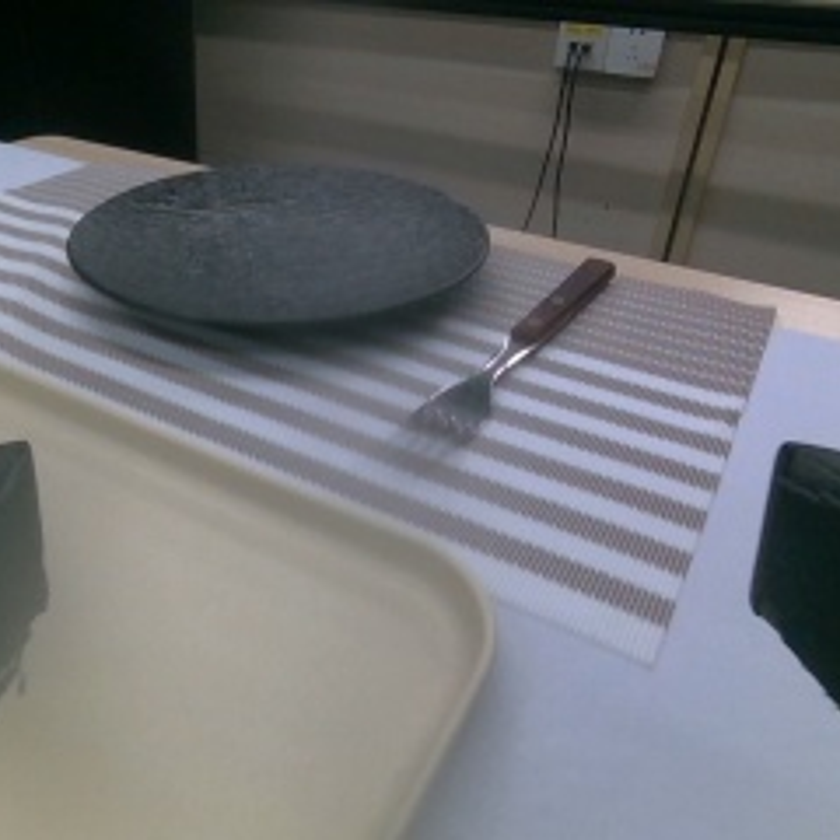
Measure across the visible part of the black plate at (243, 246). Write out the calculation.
True size ≈ 20.1 cm
Edges: (68, 245), (488, 245)
Size in the image = 488 - 68 = 420 px
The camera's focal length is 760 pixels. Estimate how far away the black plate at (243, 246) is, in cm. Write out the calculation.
Depth = focal length * true size / size in the image = 760 * 20.1 / 420 = 36.4 cm
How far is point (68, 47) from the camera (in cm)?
110.0
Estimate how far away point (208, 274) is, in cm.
36.6
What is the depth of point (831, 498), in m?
0.078
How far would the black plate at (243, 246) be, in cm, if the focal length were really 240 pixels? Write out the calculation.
Depth = focal length * true size / size in the image = 240 * 20.1 / 420 = 11.5 cm
